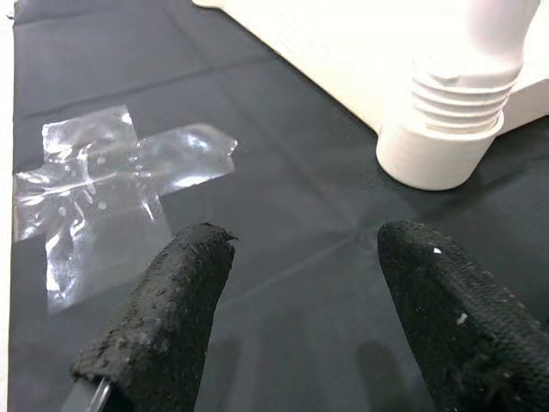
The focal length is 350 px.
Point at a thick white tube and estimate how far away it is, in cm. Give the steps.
Pixel: (443, 122)
Opposite edges: (412, 72), (505, 103)
Apparent size = sqrt((505 - 412)**2 + (103 - 72)**2) = 98 px
Physical size ~ 4.4 cm
Depth = focal length * physical size / apparent size = 350 * 4.4 / 98 = 15.7 cm
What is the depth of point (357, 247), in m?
0.174
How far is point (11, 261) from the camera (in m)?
0.167
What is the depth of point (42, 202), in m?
0.189
